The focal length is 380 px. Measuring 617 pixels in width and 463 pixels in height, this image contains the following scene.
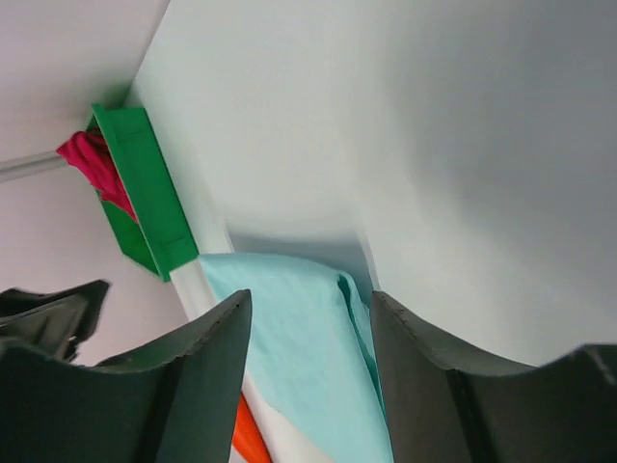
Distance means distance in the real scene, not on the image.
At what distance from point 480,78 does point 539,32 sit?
2.5cm

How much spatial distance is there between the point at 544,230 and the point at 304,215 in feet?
0.561

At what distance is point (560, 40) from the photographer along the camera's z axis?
0.123 meters

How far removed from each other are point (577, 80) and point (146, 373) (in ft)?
0.506

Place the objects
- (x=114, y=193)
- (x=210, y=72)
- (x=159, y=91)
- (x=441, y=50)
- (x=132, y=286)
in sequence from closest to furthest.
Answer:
(x=441, y=50) → (x=210, y=72) → (x=159, y=91) → (x=114, y=193) → (x=132, y=286)

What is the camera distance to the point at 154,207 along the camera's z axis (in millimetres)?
496

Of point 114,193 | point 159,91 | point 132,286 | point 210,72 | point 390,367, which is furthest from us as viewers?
point 132,286

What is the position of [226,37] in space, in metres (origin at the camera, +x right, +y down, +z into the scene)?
(-0.063, -0.153, 0.271)

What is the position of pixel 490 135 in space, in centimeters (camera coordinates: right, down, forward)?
(7.5, -4.5, 15.4)

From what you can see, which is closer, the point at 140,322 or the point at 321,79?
the point at 321,79

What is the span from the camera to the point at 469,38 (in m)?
0.145

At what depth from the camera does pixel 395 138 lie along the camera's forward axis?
192mm

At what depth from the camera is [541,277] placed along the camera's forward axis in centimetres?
16.1

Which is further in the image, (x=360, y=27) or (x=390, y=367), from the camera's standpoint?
(x=360, y=27)

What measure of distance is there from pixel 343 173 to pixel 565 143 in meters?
0.124

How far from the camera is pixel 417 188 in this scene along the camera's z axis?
0.194 metres

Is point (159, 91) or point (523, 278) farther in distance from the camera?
point (159, 91)

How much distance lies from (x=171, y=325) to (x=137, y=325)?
0.241ft

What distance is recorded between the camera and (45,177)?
0.735 m

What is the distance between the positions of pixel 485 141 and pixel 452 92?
0.085 ft

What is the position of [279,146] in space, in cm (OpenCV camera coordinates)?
(-2.4, -7.2, 27.8)

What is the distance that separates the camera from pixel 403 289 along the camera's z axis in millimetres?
232

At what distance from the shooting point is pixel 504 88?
0.466 ft
